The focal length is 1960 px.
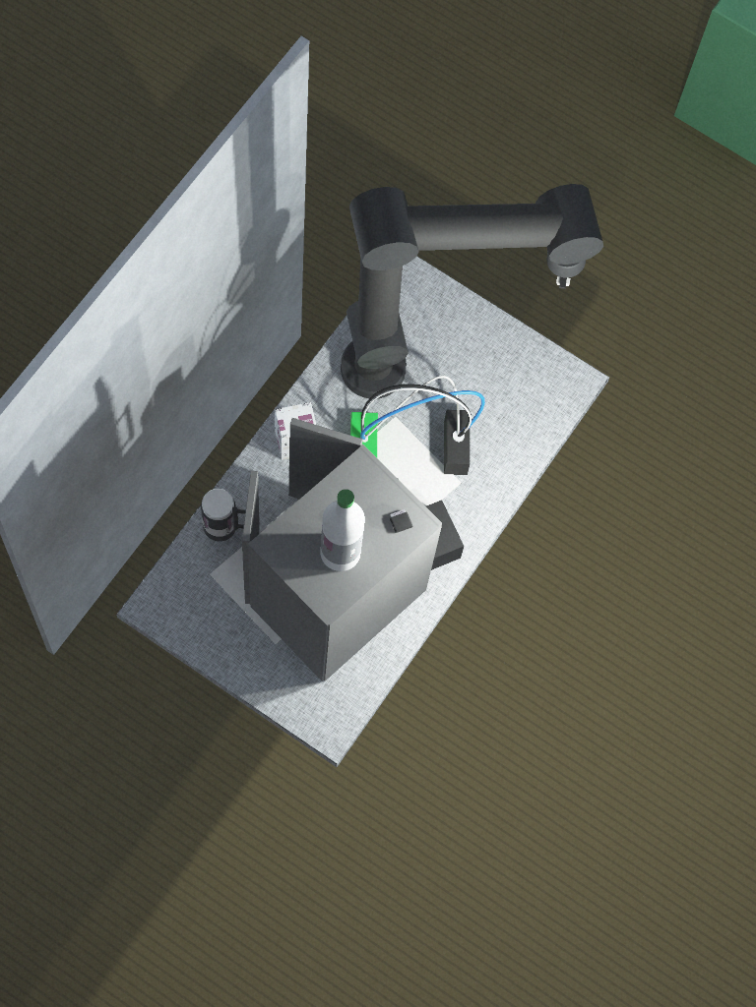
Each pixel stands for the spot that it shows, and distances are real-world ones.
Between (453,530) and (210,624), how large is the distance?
540 mm

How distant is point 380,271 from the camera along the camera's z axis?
3734mm

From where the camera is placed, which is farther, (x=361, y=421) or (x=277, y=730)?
(x=277, y=730)

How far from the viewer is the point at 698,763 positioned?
4860mm

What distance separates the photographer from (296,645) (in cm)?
397.6

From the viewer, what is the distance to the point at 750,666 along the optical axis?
495.3cm

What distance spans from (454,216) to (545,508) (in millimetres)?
1535

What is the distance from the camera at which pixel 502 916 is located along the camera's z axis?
15.445 ft

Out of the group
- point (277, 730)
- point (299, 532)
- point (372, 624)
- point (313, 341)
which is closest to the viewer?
point (299, 532)

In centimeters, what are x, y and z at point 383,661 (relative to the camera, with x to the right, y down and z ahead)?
(1.1, 32.6, 404.7)

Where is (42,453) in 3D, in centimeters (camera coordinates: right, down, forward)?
(-67.1, -10.0, 392.4)

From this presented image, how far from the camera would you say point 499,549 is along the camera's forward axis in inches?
197.92

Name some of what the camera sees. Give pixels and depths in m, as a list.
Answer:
- jar (218, 514): 3.988 m

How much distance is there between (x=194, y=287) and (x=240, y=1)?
1.691m

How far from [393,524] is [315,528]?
0.147 metres

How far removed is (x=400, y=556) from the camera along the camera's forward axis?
3.697 metres

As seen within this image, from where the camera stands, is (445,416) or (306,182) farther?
(306,182)

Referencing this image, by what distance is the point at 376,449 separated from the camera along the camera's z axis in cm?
416.3
